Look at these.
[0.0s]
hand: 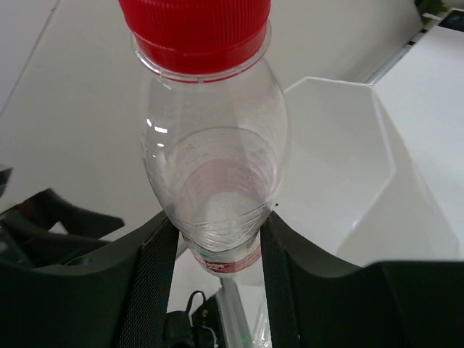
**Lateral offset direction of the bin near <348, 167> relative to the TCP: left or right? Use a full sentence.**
To grasp the bin near <348, 167>, the jaws have to slide right.

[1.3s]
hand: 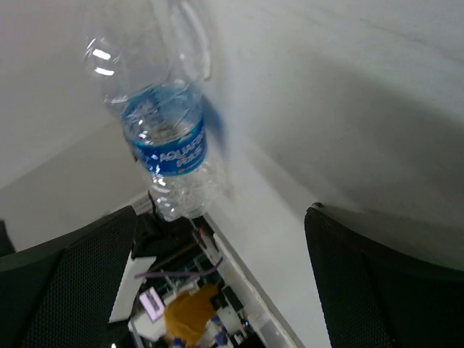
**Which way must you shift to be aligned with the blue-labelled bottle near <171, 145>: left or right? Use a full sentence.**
Relative to my fingers, the blue-labelled bottle near <171, 145> is on my left.

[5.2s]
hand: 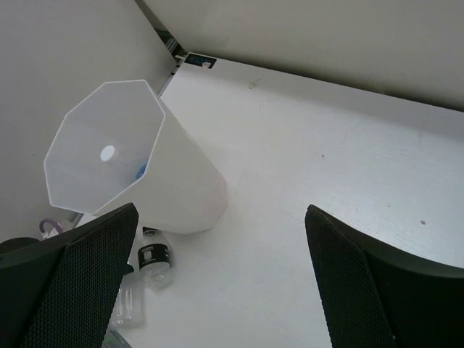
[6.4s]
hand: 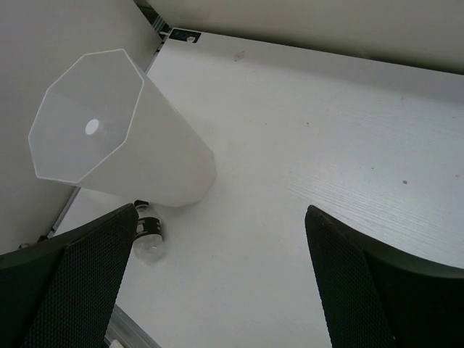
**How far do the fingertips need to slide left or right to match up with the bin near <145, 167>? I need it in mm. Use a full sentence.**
The side-to-side move that centers the gripper on the bin near <145, 167> is 122 mm left.

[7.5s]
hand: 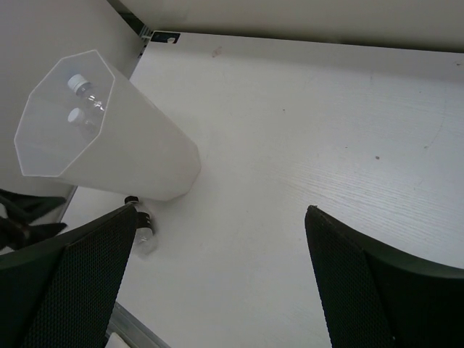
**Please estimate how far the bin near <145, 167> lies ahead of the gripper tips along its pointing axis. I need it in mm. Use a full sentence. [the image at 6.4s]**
In the gripper's forward direction, the gap from the tips to the bin near <145, 167> measures 192 mm.

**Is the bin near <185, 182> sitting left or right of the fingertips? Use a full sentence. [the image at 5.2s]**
Compared with the jaws, the bin near <185, 182> is off to the left.

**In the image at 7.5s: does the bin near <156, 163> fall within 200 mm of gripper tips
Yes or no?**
No.

